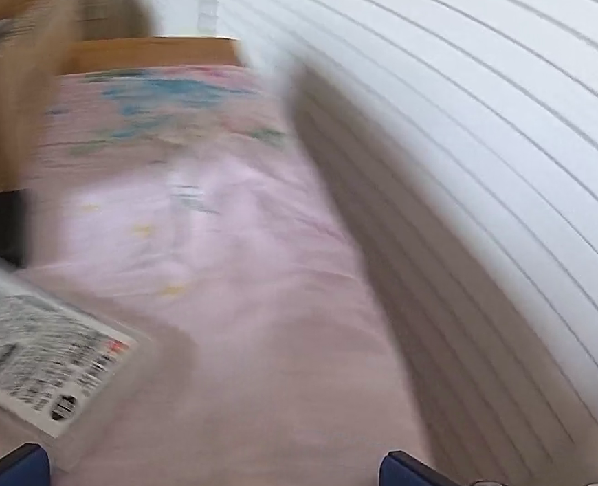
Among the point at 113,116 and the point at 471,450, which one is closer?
the point at 113,116

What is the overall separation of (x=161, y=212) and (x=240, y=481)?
13.2 centimetres

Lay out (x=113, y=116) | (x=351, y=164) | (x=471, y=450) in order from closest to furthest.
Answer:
(x=113, y=116)
(x=471, y=450)
(x=351, y=164)

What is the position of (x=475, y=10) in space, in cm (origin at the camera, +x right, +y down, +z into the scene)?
(12.0, -15.6, 30.2)

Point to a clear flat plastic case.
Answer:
(29, 344)

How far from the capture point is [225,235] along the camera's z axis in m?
0.220

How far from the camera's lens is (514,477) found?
32.1cm

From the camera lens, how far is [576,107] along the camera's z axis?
0.252 m

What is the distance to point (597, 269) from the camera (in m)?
0.255

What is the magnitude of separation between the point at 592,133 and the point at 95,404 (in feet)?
0.895

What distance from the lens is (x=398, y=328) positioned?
44.5 cm

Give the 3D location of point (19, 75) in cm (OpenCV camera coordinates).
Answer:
(-13.4, -9.0, 22.1)

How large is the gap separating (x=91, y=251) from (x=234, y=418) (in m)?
0.099

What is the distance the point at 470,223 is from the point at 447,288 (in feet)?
0.188

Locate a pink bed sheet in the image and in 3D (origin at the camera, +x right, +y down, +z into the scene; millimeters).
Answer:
(249, 303), at (-19, 23, 191)

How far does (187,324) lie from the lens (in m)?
0.181

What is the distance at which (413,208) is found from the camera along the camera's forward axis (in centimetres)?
40.6

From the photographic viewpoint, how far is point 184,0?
0.941 metres
